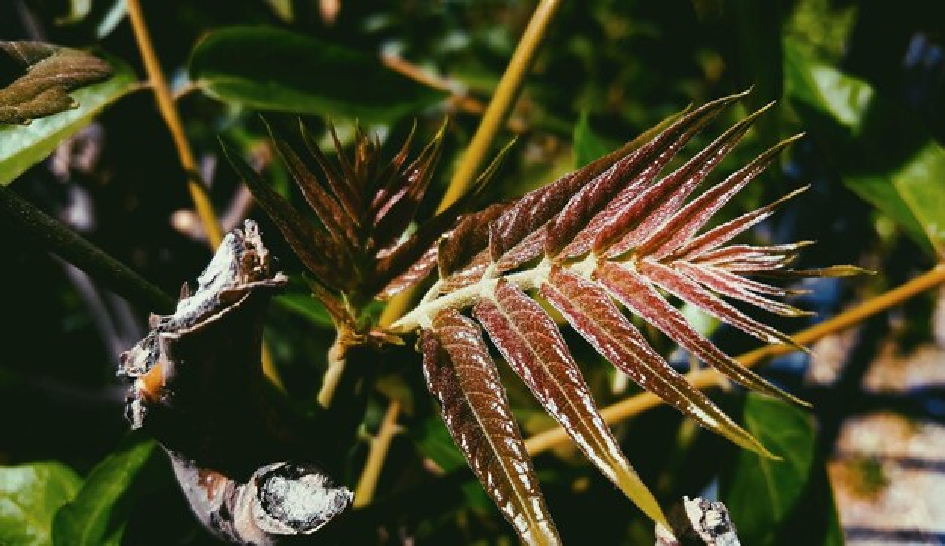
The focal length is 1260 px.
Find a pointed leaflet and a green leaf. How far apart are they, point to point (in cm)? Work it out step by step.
Pointed leaflet: pixel (559, 385), depth ~ 20.6 cm
Green leaf: pixel (302, 76), depth ~ 30.6 cm
Difference across the image ~ 8.7 cm
Depth difference = 30.6 - 20.6 = 10.0 cm
Straight-line distance = sqrt(difference across the image**2 + depth difference**2) = sqrt(8.7**2 + 10.0**2) = 13.3 cm
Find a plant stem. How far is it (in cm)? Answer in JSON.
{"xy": [376, 456], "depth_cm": 31.7}
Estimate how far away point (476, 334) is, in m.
0.216
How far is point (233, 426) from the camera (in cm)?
21.6
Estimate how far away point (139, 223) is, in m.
0.415
